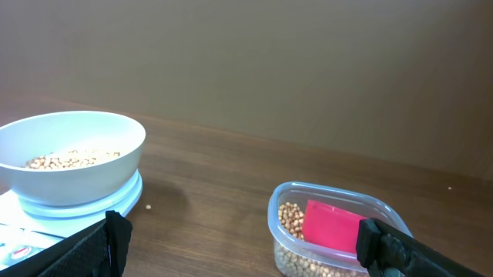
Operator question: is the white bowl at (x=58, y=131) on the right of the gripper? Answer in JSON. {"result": false}
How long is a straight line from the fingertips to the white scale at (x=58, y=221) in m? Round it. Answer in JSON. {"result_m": 0.29}
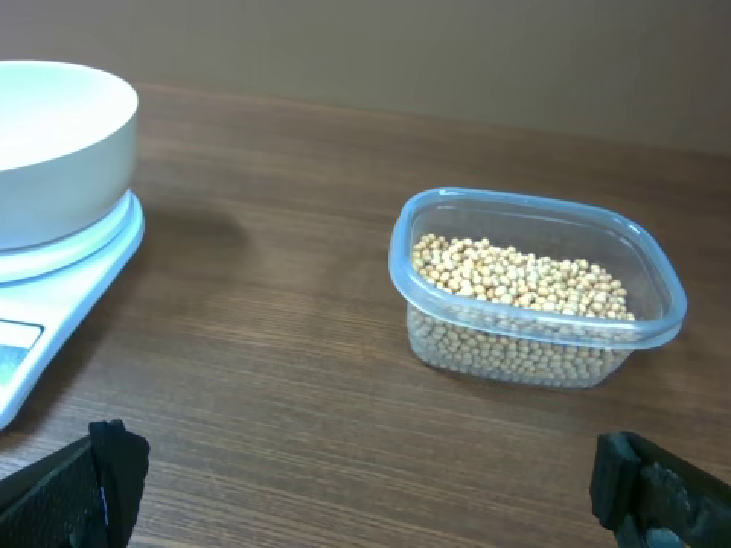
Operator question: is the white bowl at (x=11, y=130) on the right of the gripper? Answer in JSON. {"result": false}
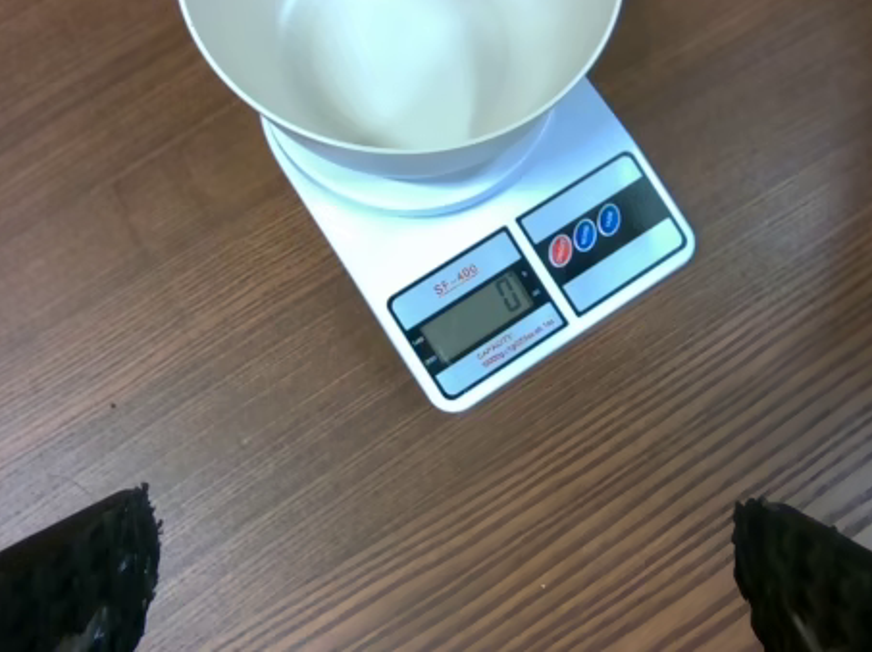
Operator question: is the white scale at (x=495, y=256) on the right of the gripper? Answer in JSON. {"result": true}
